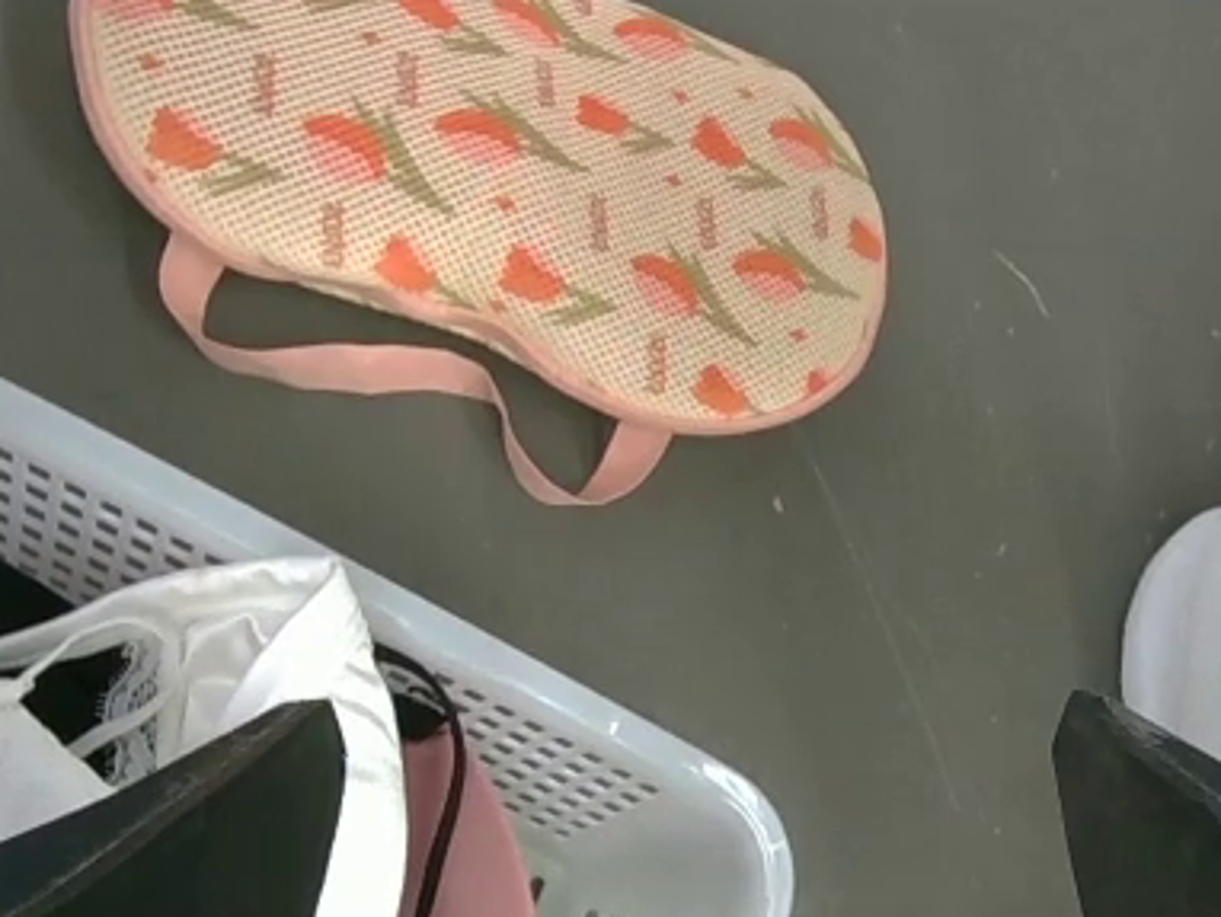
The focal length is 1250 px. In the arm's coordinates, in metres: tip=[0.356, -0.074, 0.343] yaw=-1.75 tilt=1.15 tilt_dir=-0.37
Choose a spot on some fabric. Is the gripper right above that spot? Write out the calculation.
Fabric: pixel (231, 640)
Spot straight below the gripper: (415, 812)
Gap right in the image ≈ -0.049 m
Gap up in the image ≈ 0.045 m
Image right, in the arm's axes = (cos(yaw), sin(yaw)) = (cos(-1.75), sin(-1.75)) = (-0.178, -0.984)
Image up, in the arm's axes = (-sin(yaw), cos(yaw)) = (0.984, -0.178)
Move = gap right · image right + gap up · image up = -0.049 · (-0.178, -0.984) + 0.045 · (0.984, -0.178) = (0.053, 0.040) m
Target = tip + move = (0.356, -0.074) + (0.053, 0.040) = (0.409, -0.034) m
Length of the move = √(0.053² + 0.040²) = 0.066 m
Lined up (within 0.02 m)? 0.066 ≥ 0.02, so no
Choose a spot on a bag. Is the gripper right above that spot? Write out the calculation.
Bag: pixel (353, 87)
Spot straight below the gripper: (415, 812)
Gap right in the image ≈ -0.025 m
Gap up in the image ≈ 0.251 m
Image right, in the arm's axes = (cos(yaw), sin(yaw)) = (cos(-1.75), sin(-1.75)) = (-0.178, -0.984)
Image up, in the arm's axes = (-sin(yaw), cos(yaw)) = (0.984, -0.178)
Move = gap right · image right + gap up · image up = -0.025 · (-0.178, -0.984) + 0.251 · (0.984, -0.178) = (0.251, -0.020) m
Target = tip + move = (0.356, -0.074) + (0.251, -0.020) = (0.607, -0.094) m
Length of the move = √(0.251² + (-0.020)²) = 0.252 m
Lined up (within 0.02 m)? 0.252 ≥ 0.02, so no
